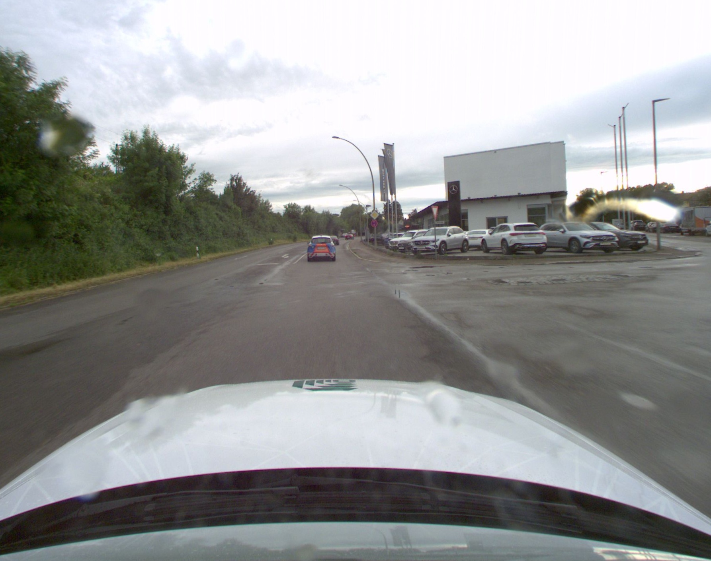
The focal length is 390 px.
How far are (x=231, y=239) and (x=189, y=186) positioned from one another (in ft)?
24.0

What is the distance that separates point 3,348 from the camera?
18.3 feet

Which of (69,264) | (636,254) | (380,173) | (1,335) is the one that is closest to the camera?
(1,335)

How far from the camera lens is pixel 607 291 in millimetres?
9639

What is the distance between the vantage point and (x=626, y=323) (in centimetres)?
659

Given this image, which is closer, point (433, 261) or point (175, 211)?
point (433, 261)

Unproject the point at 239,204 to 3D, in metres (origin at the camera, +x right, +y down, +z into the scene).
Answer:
(-16.82, -10.63, 53.01)

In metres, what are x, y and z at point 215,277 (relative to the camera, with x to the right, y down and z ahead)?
(-5.73, -0.13, 15.29)

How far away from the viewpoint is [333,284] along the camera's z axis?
12.4m

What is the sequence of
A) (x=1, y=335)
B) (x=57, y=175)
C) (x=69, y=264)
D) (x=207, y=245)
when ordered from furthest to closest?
1. (x=207, y=245)
2. (x=69, y=264)
3. (x=57, y=175)
4. (x=1, y=335)

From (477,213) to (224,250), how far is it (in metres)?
31.3

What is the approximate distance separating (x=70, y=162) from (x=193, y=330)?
13365 mm

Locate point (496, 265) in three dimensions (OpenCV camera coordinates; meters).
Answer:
(6.12, -0.74, 17.85)

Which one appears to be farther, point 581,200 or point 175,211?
point 581,200

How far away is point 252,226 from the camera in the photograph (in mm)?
54044

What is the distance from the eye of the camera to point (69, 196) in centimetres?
1795

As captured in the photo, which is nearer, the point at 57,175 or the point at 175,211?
the point at 57,175

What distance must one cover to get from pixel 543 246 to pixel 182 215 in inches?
1020

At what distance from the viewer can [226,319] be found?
7263 millimetres

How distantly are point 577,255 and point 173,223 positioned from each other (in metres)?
27.0

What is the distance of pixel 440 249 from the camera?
2225 centimetres

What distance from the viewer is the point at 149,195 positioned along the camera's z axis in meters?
27.2

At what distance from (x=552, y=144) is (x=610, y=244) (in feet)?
101
